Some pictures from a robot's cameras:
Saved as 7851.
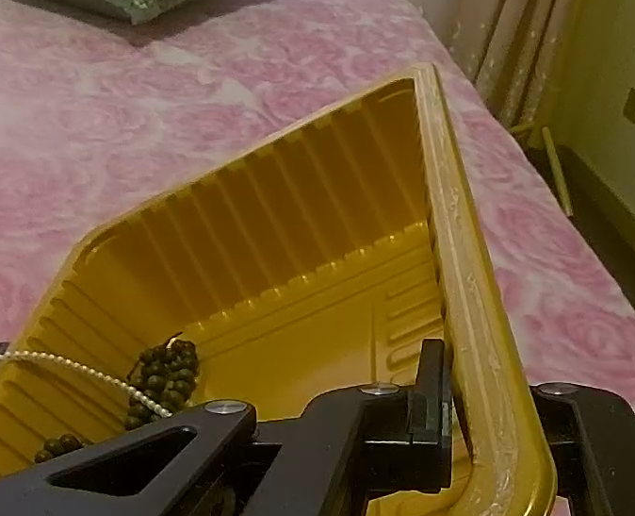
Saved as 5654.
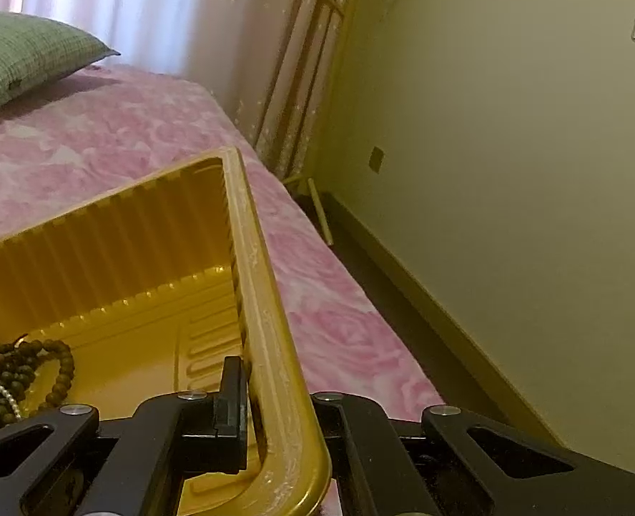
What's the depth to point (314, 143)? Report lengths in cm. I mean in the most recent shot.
214.5

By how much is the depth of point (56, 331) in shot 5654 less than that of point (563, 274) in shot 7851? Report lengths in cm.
16.0

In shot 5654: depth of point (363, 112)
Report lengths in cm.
215.5

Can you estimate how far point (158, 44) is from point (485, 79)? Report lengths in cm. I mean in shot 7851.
140.0

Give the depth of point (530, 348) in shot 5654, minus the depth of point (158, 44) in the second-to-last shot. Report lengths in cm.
48.5

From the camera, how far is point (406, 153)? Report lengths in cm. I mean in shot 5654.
187.7

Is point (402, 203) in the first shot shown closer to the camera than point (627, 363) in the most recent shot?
Yes.

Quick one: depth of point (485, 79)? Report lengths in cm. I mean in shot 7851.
201.7

